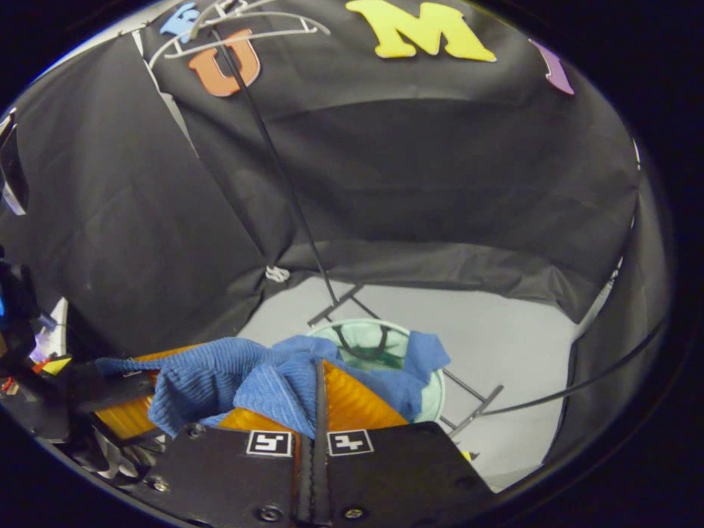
(1) I want to know how far the spot at (305, 268) is from the camera. Write numbers in words.
Solution: One hundred fourteen centimetres.
(2) Say which is nearer to the lens: the spot at (129, 223) or the spot at (169, 316).
Solution: The spot at (129, 223).
(3) Which is further into the scene, the spot at (272, 213) or the spot at (323, 419)?
Solution: The spot at (272, 213).
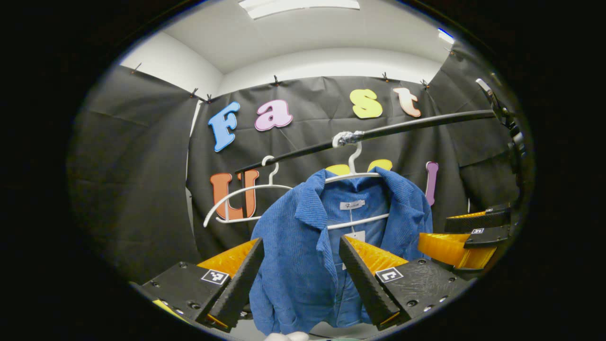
(4) I want to know how far the black rail @ (402, 127) is from the camera. Write numbers in words.
Solution: Nineteen centimetres.
(5) Say which is nearer to the lens: the spot at (344, 228) or the spot at (208, 155).
Solution: The spot at (344, 228).
(6) Which is further into the scene, the spot at (357, 65) or the spot at (200, 182)?
Solution: The spot at (357, 65).
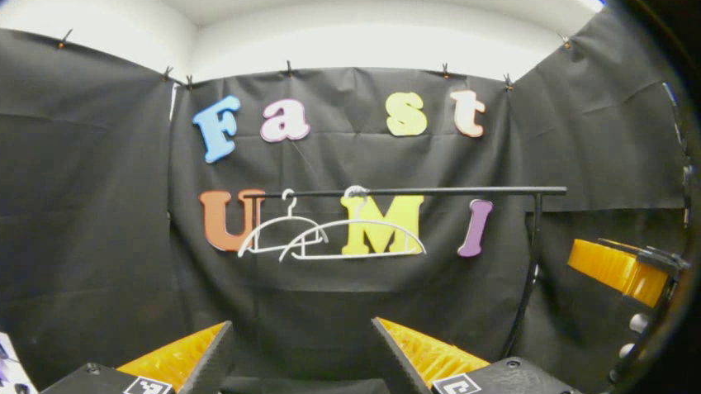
(7) I want to know how far the black rail @ (438, 191) is from the camera. Write numbers in words.
Solution: Fifty-two centimetres.
(8) Say which is nearer to the lens: the spot at (490, 125) or the spot at (467, 53).
Solution: The spot at (490, 125).
